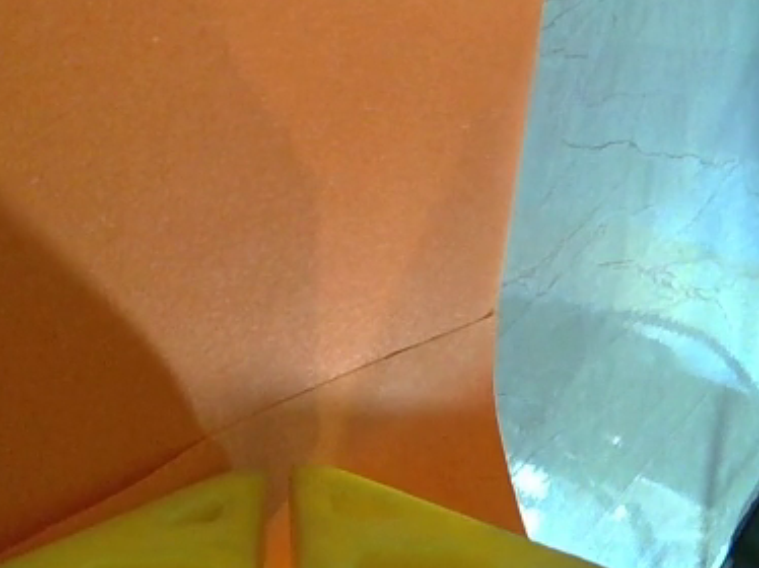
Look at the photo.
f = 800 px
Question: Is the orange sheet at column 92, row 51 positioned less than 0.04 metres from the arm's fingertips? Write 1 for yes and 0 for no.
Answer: 0

